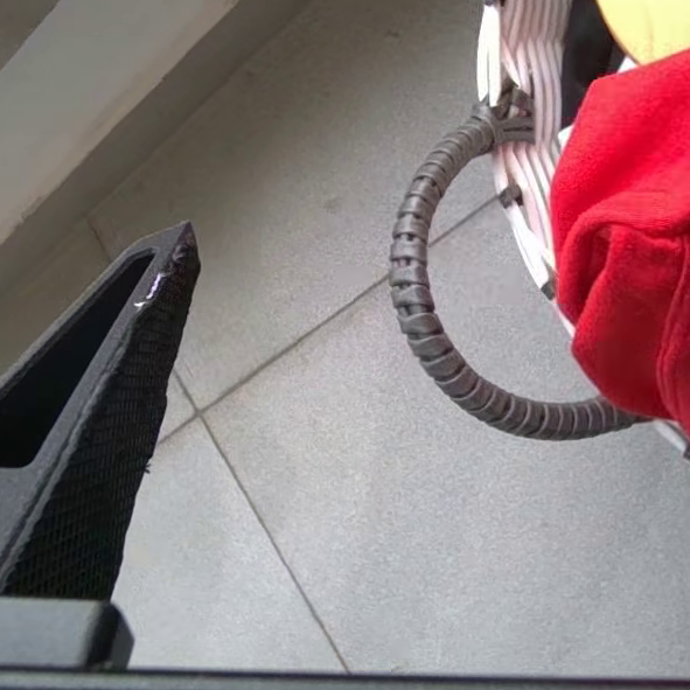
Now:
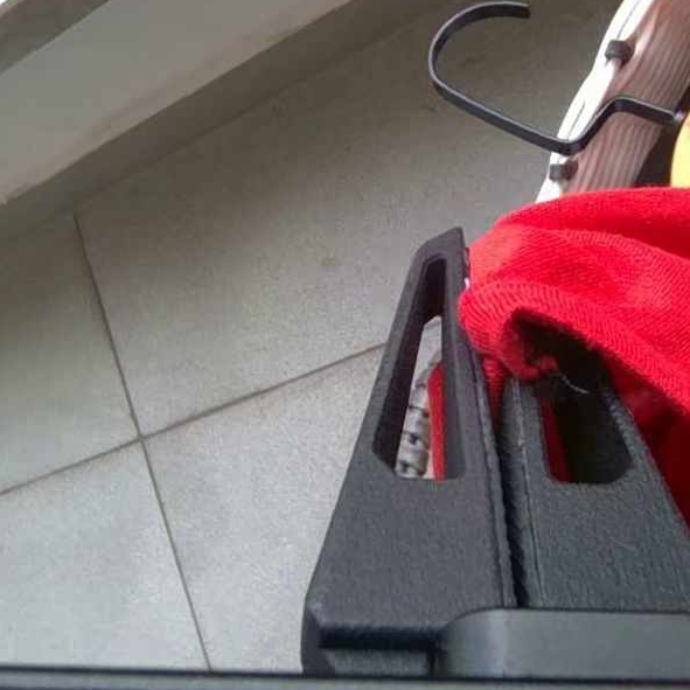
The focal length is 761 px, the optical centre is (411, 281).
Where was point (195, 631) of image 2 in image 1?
[289, 576]
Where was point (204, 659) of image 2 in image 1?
[304, 601]
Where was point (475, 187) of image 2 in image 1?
[451, 98]
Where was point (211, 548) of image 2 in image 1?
[287, 497]
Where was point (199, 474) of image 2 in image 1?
[259, 432]
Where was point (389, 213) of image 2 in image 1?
[377, 143]
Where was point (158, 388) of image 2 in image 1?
[204, 362]
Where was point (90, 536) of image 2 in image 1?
[174, 515]
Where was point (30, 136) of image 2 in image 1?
[30, 143]
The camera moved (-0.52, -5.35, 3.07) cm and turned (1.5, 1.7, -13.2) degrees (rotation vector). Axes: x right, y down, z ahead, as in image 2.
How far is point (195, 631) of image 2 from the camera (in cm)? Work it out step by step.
In image 1: (289, 576)
Lens distortion: small
Corrected for the turn = (289, 576) rotated by (-1.5, -1.7, 13.2) degrees = (197, 562)
Disparity in y = 562 - 631 = -69 px
Pixels from centre = 562 - 281 = 281 px
Depth = (focal length · move down - pixels from centre · move ahead) / disparity = (761 · (-5.35) - 281 · 3.07) / (-69) = (-4071.35 - 862.67) / (-69) = -4934.02 / (-69) = 71.5 cm
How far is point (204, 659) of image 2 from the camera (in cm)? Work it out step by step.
In image 1: (304, 601)
Lens distortion: small
Corrected for the turn = (304, 601) rotated by (-1.5, -1.7, 13.2) degrees = (206, 590)
Disparity in y = 590 - 659 = -69 px
Pixels from centre = 590 - 281 = 309 px
Depth = (focal length · move down - pixels from centre · move ahead) / disparity = (761 · (-5.35) - 309 · 3.07) / (-69) = (-4071.35 - 948.63) / (-69) = -5019.98 / (-69) = 72.8 cm
